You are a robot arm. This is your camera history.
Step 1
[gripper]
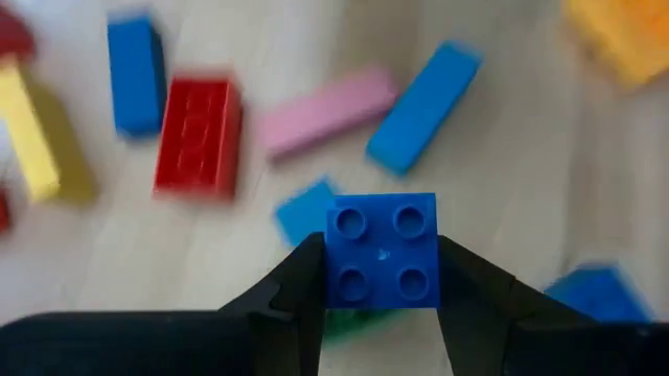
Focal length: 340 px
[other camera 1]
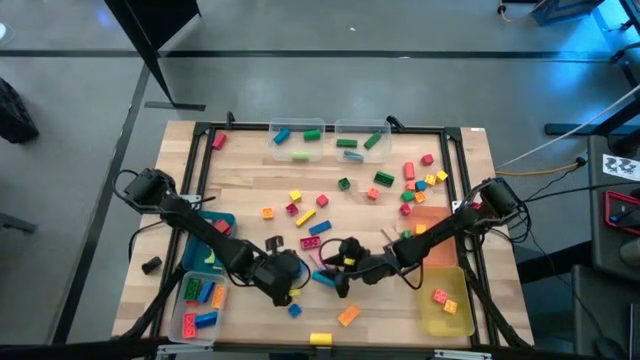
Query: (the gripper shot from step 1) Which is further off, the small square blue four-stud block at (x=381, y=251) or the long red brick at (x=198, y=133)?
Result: the long red brick
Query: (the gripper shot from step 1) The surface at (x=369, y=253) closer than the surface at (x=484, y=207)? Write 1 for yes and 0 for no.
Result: 1
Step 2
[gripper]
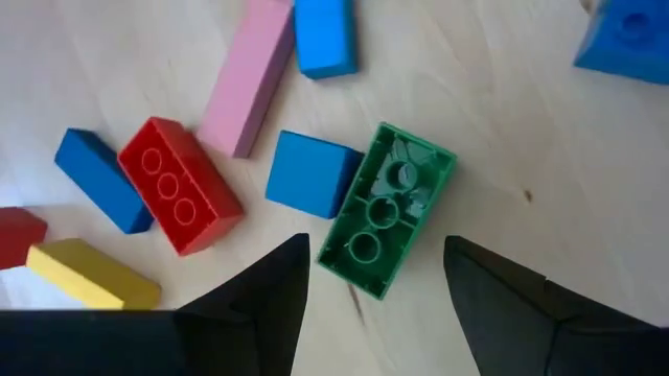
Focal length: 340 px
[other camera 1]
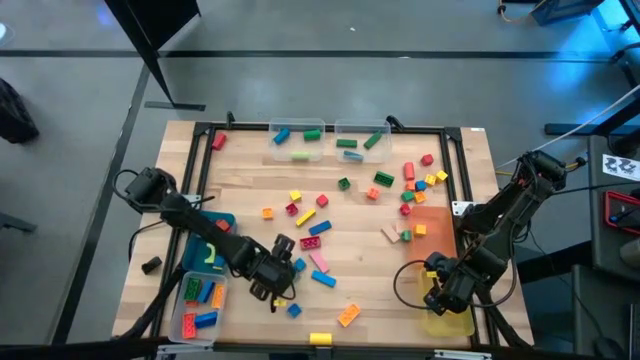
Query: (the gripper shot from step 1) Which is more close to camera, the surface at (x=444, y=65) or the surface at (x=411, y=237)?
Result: the surface at (x=411, y=237)
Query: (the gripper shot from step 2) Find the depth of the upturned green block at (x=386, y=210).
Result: roughly 5.3 inches
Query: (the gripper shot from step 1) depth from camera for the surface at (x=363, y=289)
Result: roughly 3.6 inches
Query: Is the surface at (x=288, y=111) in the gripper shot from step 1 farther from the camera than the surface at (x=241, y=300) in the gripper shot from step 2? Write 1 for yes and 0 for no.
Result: 1
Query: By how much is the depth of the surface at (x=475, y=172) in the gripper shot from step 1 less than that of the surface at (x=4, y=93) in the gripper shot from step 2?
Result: 2.1 inches
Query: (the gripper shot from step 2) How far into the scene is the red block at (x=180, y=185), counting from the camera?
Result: roughly 6.5 inches
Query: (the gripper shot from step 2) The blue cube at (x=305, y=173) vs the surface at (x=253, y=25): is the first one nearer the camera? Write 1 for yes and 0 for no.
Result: 1
